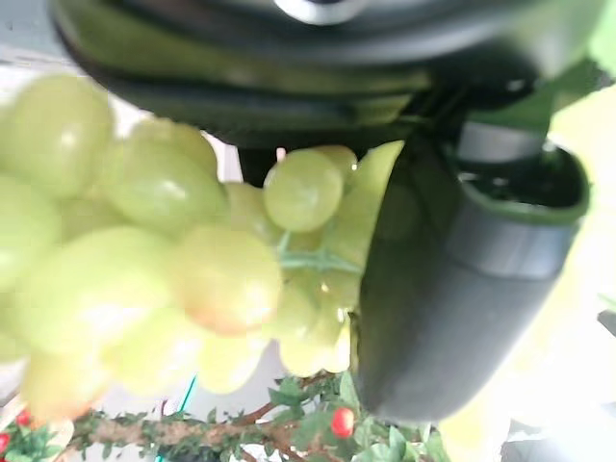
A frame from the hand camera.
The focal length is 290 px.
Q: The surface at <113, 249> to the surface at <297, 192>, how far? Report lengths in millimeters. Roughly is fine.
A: 46 mm
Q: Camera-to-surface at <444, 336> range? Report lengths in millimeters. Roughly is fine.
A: 64 mm
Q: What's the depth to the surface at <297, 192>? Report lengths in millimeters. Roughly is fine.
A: 83 mm
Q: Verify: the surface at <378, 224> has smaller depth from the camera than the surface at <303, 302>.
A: yes
